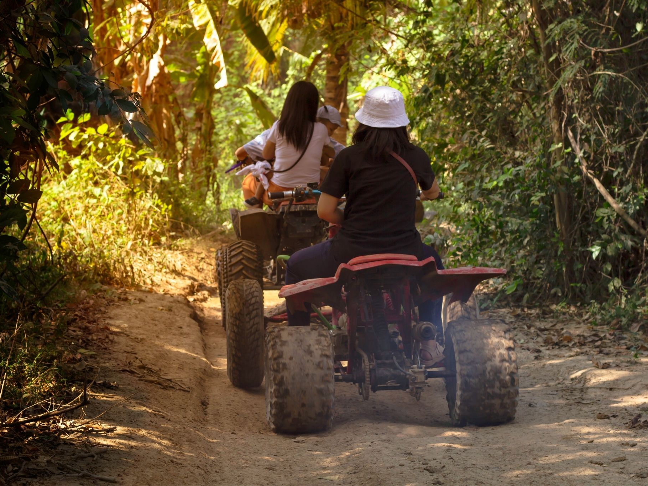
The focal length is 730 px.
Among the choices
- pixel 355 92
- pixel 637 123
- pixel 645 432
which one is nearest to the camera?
pixel 645 432

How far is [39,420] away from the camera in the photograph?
13.2 ft

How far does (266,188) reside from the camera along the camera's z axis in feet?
23.9

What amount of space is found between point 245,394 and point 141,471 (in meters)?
2.06

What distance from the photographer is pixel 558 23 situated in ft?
23.9

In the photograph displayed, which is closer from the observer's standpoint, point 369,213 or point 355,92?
point 369,213

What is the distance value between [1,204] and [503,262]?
5.99 meters

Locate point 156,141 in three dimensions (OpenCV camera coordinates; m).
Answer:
(-2.75, -1.67, 12.08)

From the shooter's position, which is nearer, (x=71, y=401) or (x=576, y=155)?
(x=71, y=401)

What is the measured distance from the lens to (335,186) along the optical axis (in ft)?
15.4

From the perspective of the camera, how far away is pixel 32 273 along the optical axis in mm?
4909

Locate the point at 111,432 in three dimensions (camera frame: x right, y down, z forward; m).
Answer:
(-1.20, 1.07, 4.16)

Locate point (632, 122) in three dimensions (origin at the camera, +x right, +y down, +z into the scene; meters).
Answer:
(2.94, -1.15, 6.96)

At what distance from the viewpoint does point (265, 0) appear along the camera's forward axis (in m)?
11.0

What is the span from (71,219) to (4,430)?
5398 millimetres

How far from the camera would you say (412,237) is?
4.73m

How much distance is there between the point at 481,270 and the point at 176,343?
339 cm

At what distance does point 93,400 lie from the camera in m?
4.70

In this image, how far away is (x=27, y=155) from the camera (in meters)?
4.25

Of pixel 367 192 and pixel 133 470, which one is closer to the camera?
pixel 133 470

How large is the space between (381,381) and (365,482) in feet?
2.82

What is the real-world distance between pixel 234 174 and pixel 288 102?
42.4ft

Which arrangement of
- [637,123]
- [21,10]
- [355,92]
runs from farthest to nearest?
[355,92]
[637,123]
[21,10]
